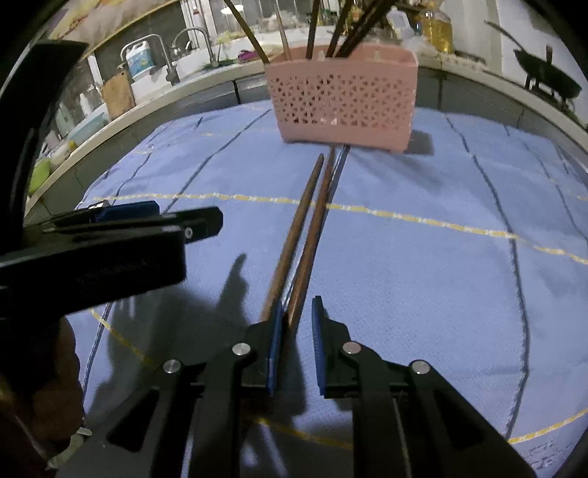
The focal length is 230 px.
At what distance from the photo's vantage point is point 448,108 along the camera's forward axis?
581 millimetres

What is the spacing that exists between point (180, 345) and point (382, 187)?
0.199 meters

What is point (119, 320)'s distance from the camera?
0.464 ft

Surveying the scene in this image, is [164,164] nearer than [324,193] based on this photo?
No

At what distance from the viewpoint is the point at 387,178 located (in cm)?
18.7

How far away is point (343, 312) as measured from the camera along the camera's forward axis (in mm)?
124

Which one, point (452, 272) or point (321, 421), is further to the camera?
point (452, 272)

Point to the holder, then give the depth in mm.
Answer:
(341, 99), 189 mm

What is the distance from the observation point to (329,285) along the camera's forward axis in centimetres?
13.6

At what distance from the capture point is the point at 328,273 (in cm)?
14.1

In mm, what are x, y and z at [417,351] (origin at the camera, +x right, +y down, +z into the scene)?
(67, 55, 103)

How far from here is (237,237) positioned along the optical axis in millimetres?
170

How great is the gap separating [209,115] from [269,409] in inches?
21.39

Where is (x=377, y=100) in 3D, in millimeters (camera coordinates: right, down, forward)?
(80, -148, 175)

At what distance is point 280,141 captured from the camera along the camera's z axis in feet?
0.850

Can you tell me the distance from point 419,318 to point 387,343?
25 mm

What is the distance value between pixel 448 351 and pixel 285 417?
9.7cm

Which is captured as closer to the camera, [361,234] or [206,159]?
[361,234]
